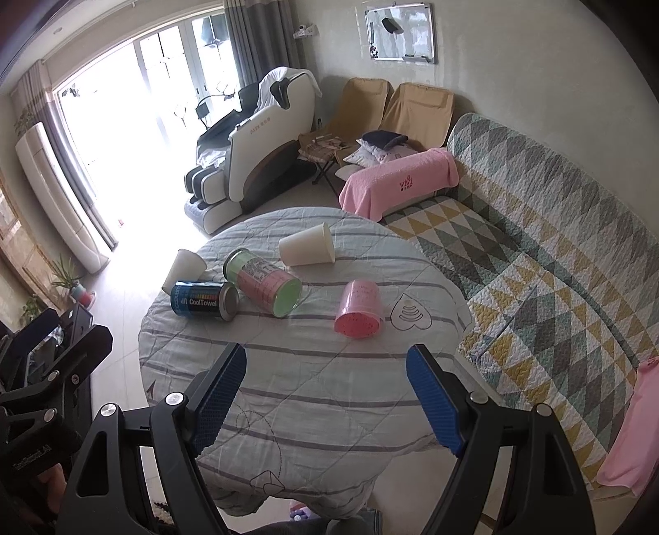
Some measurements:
How far are the surface at (328, 101) and the surface at (284, 154) from each other? Tell me briefly.
=> Approximately 880mm.
Give me the range from the camera to the surface at (342, 84). Tell me briefly.
=> The surface at (342, 84) sits about 1764mm away.
Tell which is farther away: the surface at (423, 455) or the surface at (511, 342). Tell me briefly.
=> Looks like the surface at (423, 455).
I need the actual distance from the surface at (511, 342) to the surface at (501, 398), not the on-screen one. Tell me briefly.
=> I get 216mm.
Tell me the distance between the surface at (373, 457) and the surface at (423, 455). Tell me briefly.
=> roughly 709mm
Say the depth of the surface at (284, 154). Tell me briefly.
=> It's roughly 1827mm from the lens.
how far away is the surface at (501, 398) from the camera in this shot
Tell me briefly.
=> Maybe 655mm.
